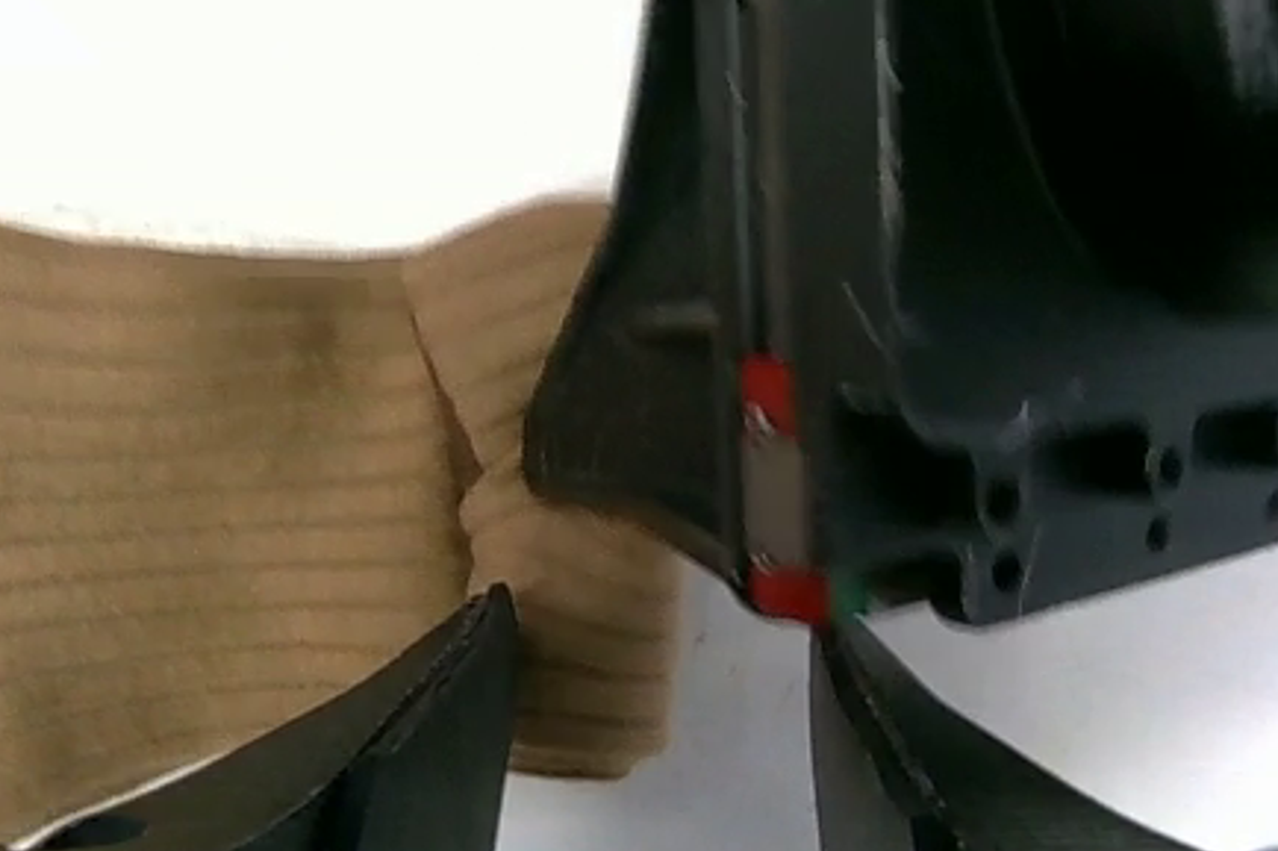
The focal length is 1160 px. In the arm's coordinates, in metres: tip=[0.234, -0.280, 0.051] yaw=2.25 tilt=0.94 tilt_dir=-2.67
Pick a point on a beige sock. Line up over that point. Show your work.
Beige sock: pixel (113, 505)
Spot straight below the gripper: (628, 613)
Error right in the image ≈ -0.073 m
Error up in the image ≈ 0.015 m
Image right, in the arm's axes = (cos(yaw), sin(yaw)) = (cos(2.25), sin(2.25)) = (-0.628, 0.778)
Image up, in the arm's axes = (-sin(yaw), cos(yaw)) = (-0.778, -0.628)
Move = error right × image right + error up × image up = -0.073 × (-0.628, 0.778) + 0.015 × (-0.778, -0.628) = (0.034, -0.066) m
Target = tip + move = (0.234, -0.280) + (0.034, -0.066) = (0.268, -0.346) m
Length of the move = √(0.034² + (-0.066)²) = 0.074 m
Lined up to begin with (within 0.02 m)? 0.074 ≥ 0.02, so no
